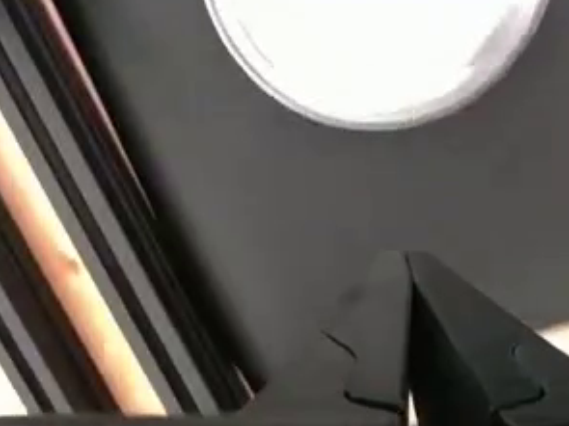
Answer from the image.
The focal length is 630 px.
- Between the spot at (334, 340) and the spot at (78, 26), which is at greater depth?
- the spot at (78, 26)
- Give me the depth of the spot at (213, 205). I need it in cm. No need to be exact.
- around 22 cm
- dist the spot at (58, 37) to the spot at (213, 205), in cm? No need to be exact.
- around 8 cm
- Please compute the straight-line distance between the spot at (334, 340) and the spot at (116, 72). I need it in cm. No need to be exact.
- around 17 cm
